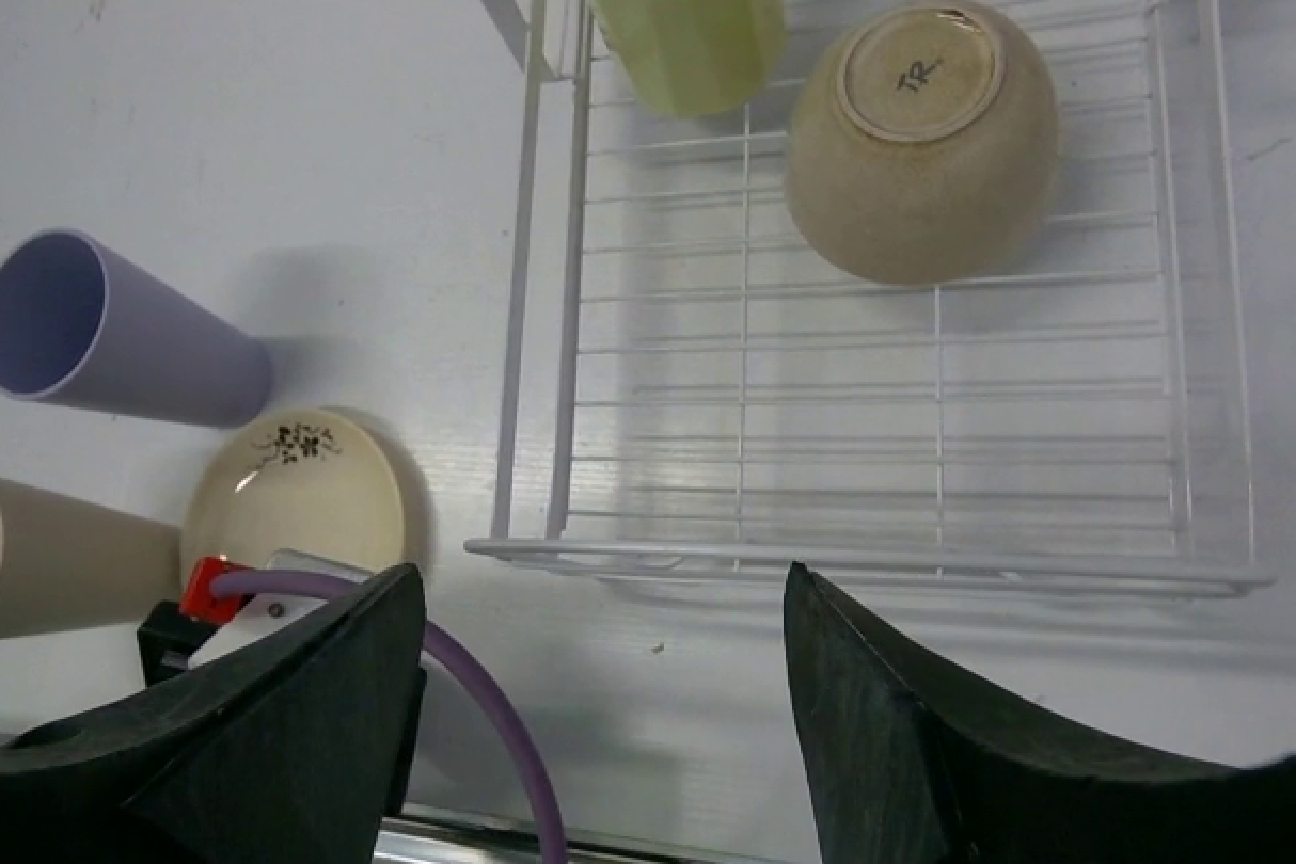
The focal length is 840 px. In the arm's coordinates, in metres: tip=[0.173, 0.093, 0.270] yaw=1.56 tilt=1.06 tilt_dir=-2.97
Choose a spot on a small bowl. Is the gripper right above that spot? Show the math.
Small bowl: pixel (923, 137)
Spot straight below the gripper: (793, 608)
Offset right in the image ≈ 0.066 m
Offset up in the image ≈ 0.171 m
Image right, in the arm's axes = (cos(yaw), sin(yaw)) = (cos(1.56), sin(1.56)) = (0.011, 1.000)
Image up, in the arm's axes = (-sin(yaw), cos(yaw)) = (-1.000, 0.011)
Move = offset right × image right + offset up × image up = 0.066 × (0.011, 1.000) + 0.171 × (-1.000, 0.011) = (-0.170, 0.068) m
Target = tip + move = (0.173, 0.093) + (-0.170, 0.068) = (0.003, 0.161) m
Length of the move = √((-0.170)² + 0.068²) = 0.183 m
Lined up (within 0.02 m)? 0.183 ≥ 0.02, so no
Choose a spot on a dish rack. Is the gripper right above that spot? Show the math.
Dish rack: pixel (729, 408)
Spot straight below the gripper: (793, 608)
Offset right in the image ≈ -0.030 m
Offset up in the image ≈ 0.100 m
Image right, in the arm's axes = (cos(yaw), sin(yaw)) = (cos(1.56), sin(1.56)) = (0.011, 1.000)
Image up, in the arm's axes = (-sin(yaw), cos(yaw)) = (-1.000, 0.011)
Move = offset right × image right + offset up × image up = -0.030 × (0.011, 1.000) + 0.100 × (-1.000, 0.011) = (-0.100, -0.029) m
Target = tip + move = (0.173, 0.093) + (-0.100, -0.029) = (0.073, 0.064) m
Length of the move = √((-0.100)² + (-0.029)²) = 0.104 m
Lined up (within 0.02 m)? 0.104 ≥ 0.02, so no
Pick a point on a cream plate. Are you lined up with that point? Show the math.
Cream plate: pixel (302, 478)
Spot straight below the gripper: (793, 608)
Offset right in the image ≈ -0.284 m
Offset up in the image ≈ 0.075 m
Image right, in the arm's axes = (cos(yaw), sin(yaw)) = (cos(1.56), sin(1.56)) = (0.011, 1.000)
Image up, in the arm's axes = (-sin(yaw), cos(yaw)) = (-1.000, 0.011)
Move = offset right × image right + offset up × image up = -0.284 × (0.011, 1.000) + 0.075 × (-1.000, 0.011) = (-0.078, -0.283) m
Target = tip + move = (0.173, 0.093) + (-0.078, -0.283) = (0.095, -0.190) m
Length of the move = √((-0.078)² + (-0.283)²) = 0.294 m
Lined up (within 0.02 m)? 0.294 ≥ 0.02, so no
